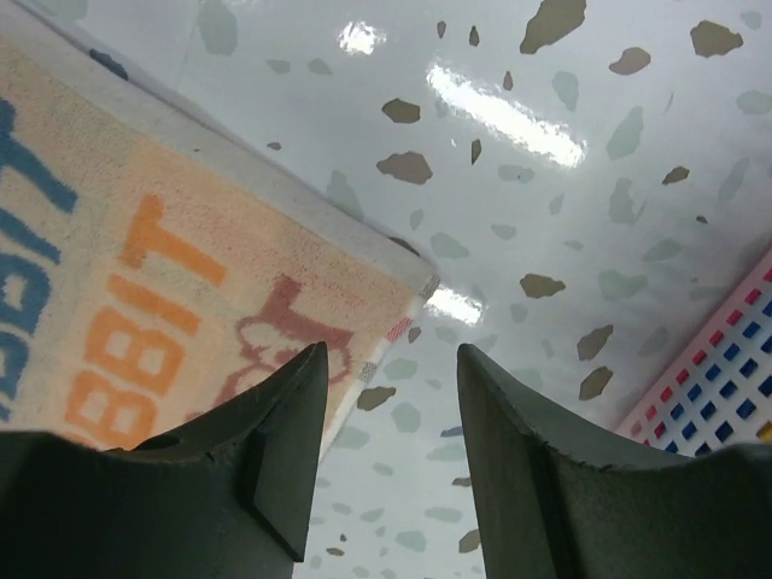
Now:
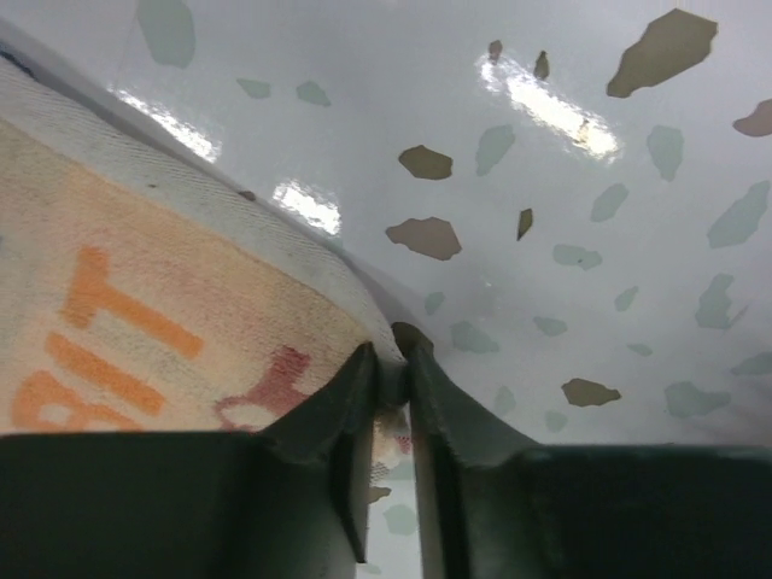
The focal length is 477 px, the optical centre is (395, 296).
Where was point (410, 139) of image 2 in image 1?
[389, 94]
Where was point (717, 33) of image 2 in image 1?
[586, 6]
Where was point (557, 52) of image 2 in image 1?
[483, 26]
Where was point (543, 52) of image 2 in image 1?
[473, 26]
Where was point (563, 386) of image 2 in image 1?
[521, 281]
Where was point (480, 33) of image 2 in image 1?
[431, 17]
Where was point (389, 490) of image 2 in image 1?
[393, 389]
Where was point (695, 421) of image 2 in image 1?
[625, 303]
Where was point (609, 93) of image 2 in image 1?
[522, 51]
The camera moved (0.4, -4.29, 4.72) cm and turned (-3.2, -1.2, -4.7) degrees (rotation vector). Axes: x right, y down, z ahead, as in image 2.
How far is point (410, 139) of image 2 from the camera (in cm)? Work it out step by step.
Match in image 1: (389, 94)
Lens distortion: small
Without the rotation = (389, 94) rotated by (3.2, 1.2, 4.7) degrees = (417, 62)
Shift in y = 62 - 139 = -77 px
Pixels from centre = 62 - 296 = -234 px
Depth = (focal length × move down - pixels from centre × move ahead) / shift = (477 × (-4.29) - (-234) × 4.72) / (-77) = (-2046.33 - (-1104.48)) / (-77) = -941.85 / (-77) = 12.2 cm
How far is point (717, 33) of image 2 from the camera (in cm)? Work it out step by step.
Match in image 1: (586, 6)
Lens distortion: small
Without the rotation = (586, 6) rotated by (3.2, 1.2, 4.7) degrees = (630, -17)
Shift in x = 630 - 717 = -87 px
Pixels from centre = 630 - 395 = 235 px
Depth = (focal length × move right - pixels from centre × move ahead) / shift = (477 × 0.4 - 235 × 4.72) / (-87) = (190.8 - 1109.2) / (-87) = -918.4 / (-87) = 10.6 cm
